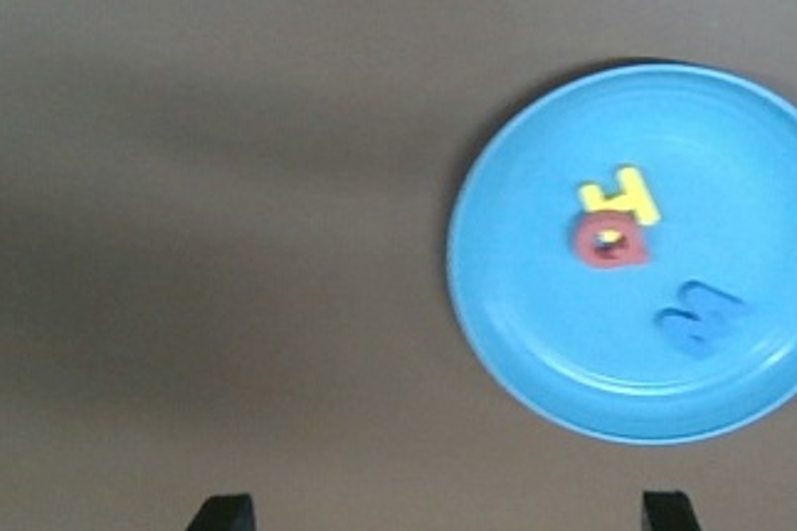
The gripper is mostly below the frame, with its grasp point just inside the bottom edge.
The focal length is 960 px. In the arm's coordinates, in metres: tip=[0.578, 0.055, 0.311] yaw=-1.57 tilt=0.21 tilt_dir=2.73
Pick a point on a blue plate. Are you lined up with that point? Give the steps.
Blue plate: at (657, 255)
Spot straight below the gripper: (532, 118)
Error right in the image ≈ 0.061 m
Error up in the image ≈ -0.076 m
Image right, in the arm's axes = (cos(yaw), sin(yaw)) = (cos(-1.57), sin(-1.57)) = (0.001, -1.000)
Image up, in the arm's axes = (-sin(yaw), cos(yaw)) = (1.000, 0.001)
Move = error right × image right + error up × image up = 0.061 × (0.001, -1.000) + (-0.076) × (1.000, 0.001) = (-0.076, -0.061) m
New position = tip + move = (0.578, 0.055) + (-0.076, -0.061) = (0.502, -0.006) m
Distance to move = √((-0.076)² + (-0.061)²) = 0.097 m
Lined up (within 0.02 m)? 0.097 ≥ 0.02, so no
